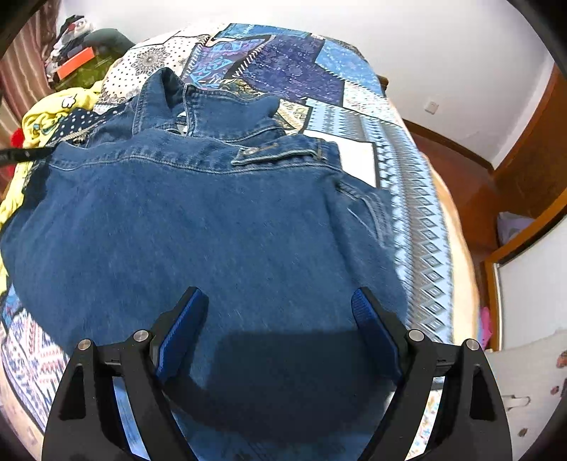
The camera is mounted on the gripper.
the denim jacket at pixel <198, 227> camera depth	0.146 meters
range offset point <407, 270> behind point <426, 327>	0.026 meters
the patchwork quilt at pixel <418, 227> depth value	0.180 meters
